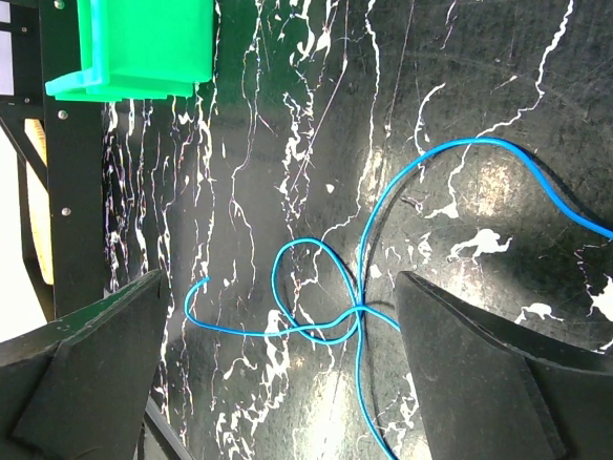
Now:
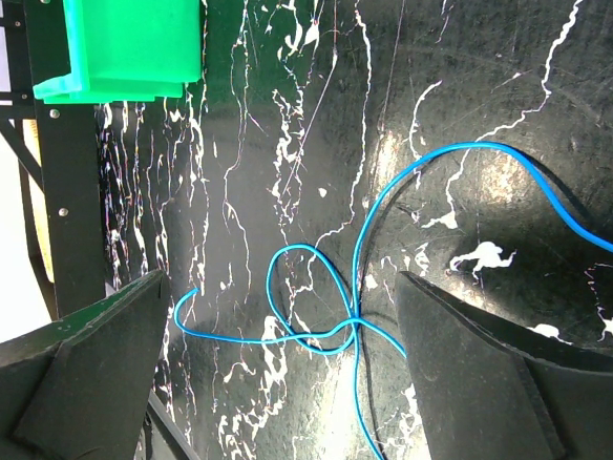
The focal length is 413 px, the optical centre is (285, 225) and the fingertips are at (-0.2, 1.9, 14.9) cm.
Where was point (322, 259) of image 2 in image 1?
[328, 252]
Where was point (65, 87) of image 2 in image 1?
[83, 81]
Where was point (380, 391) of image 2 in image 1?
[382, 377]
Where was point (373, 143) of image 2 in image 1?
[379, 141]
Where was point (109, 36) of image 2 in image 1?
[129, 36]
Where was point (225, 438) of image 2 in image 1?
[222, 436]
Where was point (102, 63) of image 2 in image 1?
[119, 60]
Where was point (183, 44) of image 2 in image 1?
[197, 47]
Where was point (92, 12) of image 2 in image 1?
[115, 13]
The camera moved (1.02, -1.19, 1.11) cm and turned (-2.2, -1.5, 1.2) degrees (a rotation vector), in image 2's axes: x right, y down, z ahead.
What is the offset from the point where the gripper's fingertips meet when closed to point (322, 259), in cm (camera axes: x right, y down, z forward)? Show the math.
Same point in image 1: (328, 252)
Lens distortion: small
Without the rotation = (328, 252) rotated by (2.2, 1.5, -1.2) degrees = (339, 235)
Shift in y = 235 - 259 = -24 px
Pixels from centre = 235 - 225 = 10 px
Depth = (focal length * move down - pixels from centre * move ahead) / shift = (413 * (-1.19) - 10 * 1.11) / (-24) = (-491.47 - 11.1) / (-24) = -502.57 / (-24) = 20.9 cm
Right of the camera = (x - centre x) * depth / focal length = (322 - 285) * 20.9 / 413 = 1.9 cm
Down from the camera = (y - centre y) * depth / focal length = (259 - 225) * 20.9 / 413 = 1.7 cm
Offset = (right, down, depth) - fingertips = (1.9, 1.7, 20.9) - (-0.2, 1.9, 14.9) = (2.1, -0.2, 6.0) cm
Between the fingers? no
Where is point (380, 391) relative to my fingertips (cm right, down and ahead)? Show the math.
Same point in image 1: (382, 377)
Lens distortion: small
Without the rotation = (382, 377) rotated by (2.2, 1.5, -1.2) degrees = (395, 358)
Shift in y = 358 - 391 = -33 px
Pixels from centre = 358 - 225 = 133 px
Depth = (focal length * move down - pixels from centre * move ahead) / shift = (413 * (-1.19) - 133 * 1.11) / (-33) = (-491.47 - 147.63) / (-33) = -639.1 / (-33) = 19.4 cm
Right of the camera = (x - centre x) * depth / focal length = (380 - 285) * 19.4 / 413 = 4.5 cm
Down from the camera = (y - centre y) * depth / focal length = (391 - 225) * 19.4 / 413 = 7.8 cm
Offset = (right, down, depth) - fingertips = (4.5, 7.8, 19.4) - (-0.2, 1.9, 14.9) = (4.7, 5.9, 4.5) cm
Between the fingers? no
